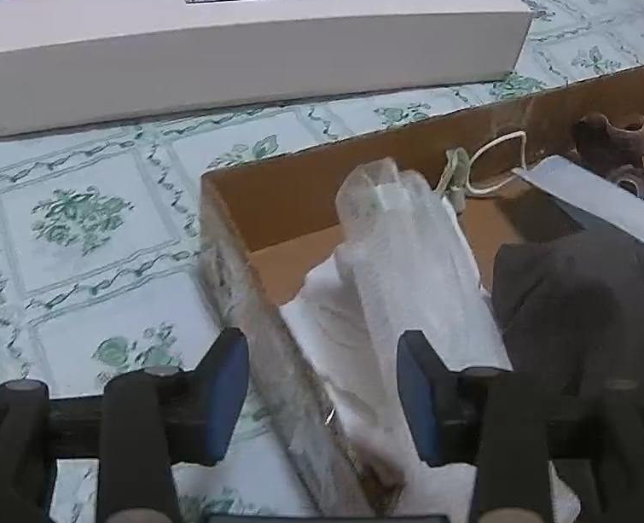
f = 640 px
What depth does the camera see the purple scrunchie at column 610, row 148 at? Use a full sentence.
From the lens, the purple scrunchie at column 610, row 148 is about 33.0 cm away.
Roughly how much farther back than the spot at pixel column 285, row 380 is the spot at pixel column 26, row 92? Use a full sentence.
The distance from the camera to the spot at pixel column 26, row 92 exceeds that to the spot at pixel column 285, row 380 by 8.8 cm.
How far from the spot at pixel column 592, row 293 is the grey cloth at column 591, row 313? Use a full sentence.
Between the grey cloth at column 591, row 313 and the spot at pixel column 592, row 293, the distance is 0.7 cm.
